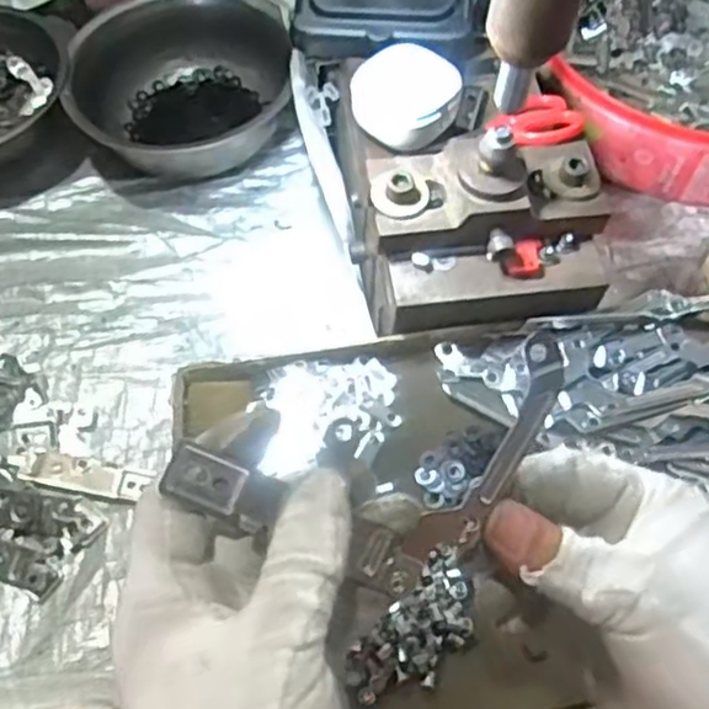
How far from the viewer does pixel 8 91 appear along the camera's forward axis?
0.568m

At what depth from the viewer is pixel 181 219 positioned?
542 mm

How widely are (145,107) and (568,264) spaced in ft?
1.167

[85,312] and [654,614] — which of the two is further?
[85,312]

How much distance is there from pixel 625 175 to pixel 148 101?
0.353m

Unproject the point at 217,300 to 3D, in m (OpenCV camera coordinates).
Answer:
(-0.089, -0.035, 0.515)

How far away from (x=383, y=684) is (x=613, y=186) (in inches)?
15.48

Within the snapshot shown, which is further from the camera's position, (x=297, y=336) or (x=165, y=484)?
(x=297, y=336)

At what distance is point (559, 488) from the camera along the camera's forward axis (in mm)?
274

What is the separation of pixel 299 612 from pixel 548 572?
81 millimetres

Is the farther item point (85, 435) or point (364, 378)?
point (85, 435)

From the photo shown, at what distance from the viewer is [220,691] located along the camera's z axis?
213mm

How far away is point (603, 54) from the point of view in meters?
0.627

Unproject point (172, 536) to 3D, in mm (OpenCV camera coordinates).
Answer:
(-56, 56, 244)

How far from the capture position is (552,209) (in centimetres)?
40.7

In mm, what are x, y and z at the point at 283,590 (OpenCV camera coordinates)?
(-20, 67, 224)

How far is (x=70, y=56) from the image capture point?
54.4 cm

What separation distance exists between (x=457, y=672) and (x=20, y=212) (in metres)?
0.409

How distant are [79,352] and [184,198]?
0.134 m

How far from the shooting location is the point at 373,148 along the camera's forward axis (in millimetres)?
448

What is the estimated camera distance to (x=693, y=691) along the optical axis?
24.0cm

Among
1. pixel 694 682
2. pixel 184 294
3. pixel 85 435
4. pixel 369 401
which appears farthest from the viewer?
pixel 184 294

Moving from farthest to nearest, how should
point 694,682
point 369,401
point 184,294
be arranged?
point 184,294 → point 369,401 → point 694,682
